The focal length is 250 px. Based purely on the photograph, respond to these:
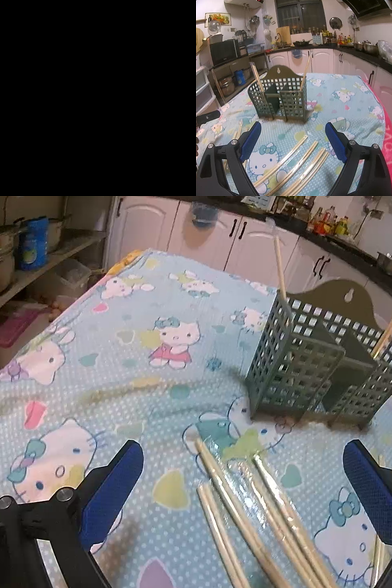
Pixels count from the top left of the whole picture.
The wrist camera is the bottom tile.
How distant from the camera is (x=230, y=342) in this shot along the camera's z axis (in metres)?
0.36

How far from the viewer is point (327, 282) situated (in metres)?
0.23

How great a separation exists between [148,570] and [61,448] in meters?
0.12

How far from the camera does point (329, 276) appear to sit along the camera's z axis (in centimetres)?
100.0

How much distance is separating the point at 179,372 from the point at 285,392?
12.3 centimetres

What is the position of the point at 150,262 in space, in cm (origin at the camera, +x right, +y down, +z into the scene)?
(-11.7, -29.5, 51.3)

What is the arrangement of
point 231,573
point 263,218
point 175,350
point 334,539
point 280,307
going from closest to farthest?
point 231,573
point 334,539
point 280,307
point 175,350
point 263,218

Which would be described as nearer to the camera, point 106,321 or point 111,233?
point 106,321

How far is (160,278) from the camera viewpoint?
1.555ft

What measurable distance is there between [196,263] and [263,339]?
0.43 metres

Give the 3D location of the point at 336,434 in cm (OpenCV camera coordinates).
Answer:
(17.0, 5.6, 26.7)

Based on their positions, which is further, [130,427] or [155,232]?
[155,232]

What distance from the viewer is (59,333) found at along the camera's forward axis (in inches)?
11.44

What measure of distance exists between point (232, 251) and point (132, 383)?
1.50 meters

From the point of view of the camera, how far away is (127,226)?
4.232ft

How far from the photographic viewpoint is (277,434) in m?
0.25

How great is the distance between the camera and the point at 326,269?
1027 mm

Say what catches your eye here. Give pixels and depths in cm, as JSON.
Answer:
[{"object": "green perforated utensil caddy", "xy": [326, 366], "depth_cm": 21.8}]
